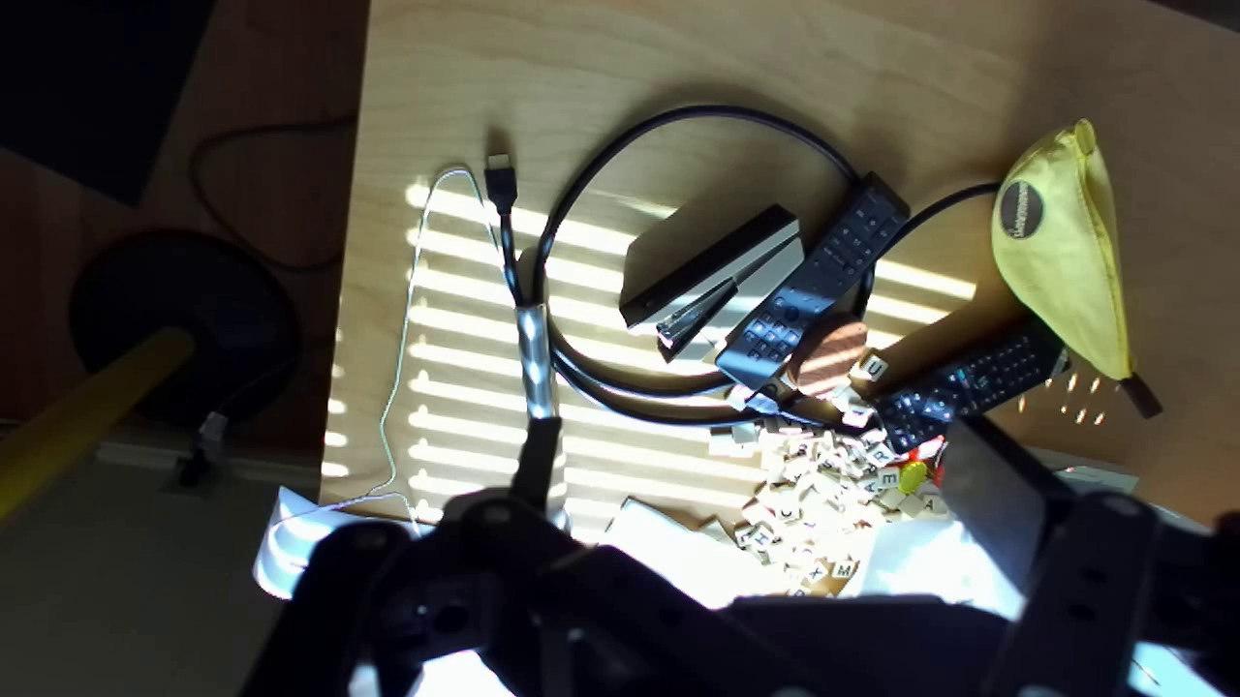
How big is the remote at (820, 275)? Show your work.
Real span ≈ 17.6 cm
Endpoints: (732, 378), (892, 193)
Span in the image = √((892 - 732)² + (378 - 193)²) = 245 px
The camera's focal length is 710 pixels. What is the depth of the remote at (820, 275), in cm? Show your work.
Depth = focal length · real span / span in the image = 710 · 17.6 / 245 = 51.0 cm
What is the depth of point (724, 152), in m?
0.500
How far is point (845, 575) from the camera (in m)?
0.666
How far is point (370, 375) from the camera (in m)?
0.528
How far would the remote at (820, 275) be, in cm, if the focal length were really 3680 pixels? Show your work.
Depth = focal length · real span / span in the image = 3680 · 17.6 / 245 = 264.4 cm
